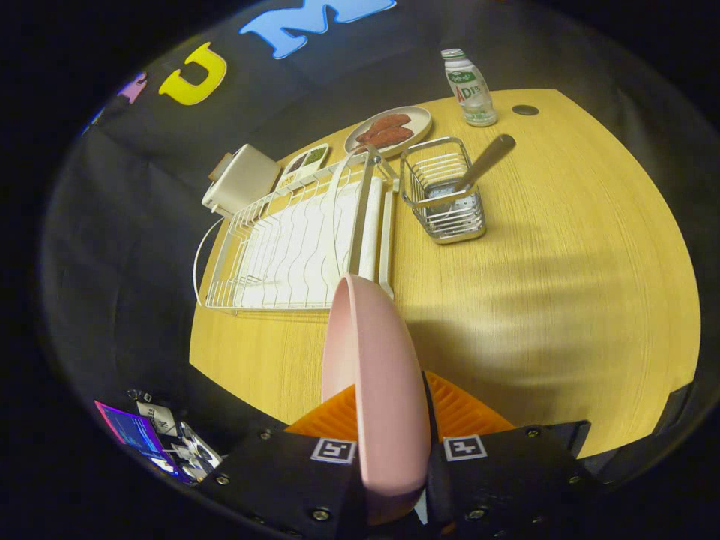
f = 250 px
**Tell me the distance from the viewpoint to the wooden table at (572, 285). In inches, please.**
7.0 inches

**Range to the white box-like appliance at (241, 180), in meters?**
0.572 meters

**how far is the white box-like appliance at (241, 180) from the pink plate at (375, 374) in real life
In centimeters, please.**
67.3 centimeters

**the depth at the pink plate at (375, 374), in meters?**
0.083 meters

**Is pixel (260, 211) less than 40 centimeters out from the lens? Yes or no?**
no

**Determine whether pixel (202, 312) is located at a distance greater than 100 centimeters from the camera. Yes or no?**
no

